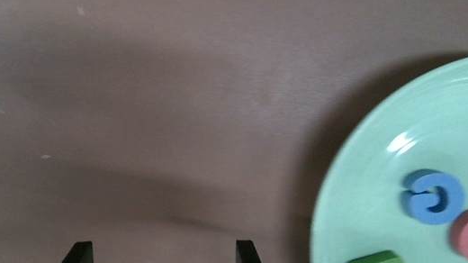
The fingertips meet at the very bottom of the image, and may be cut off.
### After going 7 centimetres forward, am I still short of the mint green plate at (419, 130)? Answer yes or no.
no

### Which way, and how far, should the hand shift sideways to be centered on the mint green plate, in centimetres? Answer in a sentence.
The left/right displacement of the mint green plate relative to the tool tip is 14.1 centimetres right.

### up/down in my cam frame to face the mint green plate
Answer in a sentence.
Pointing the TCP at the mint green plate means moving it in the image up.

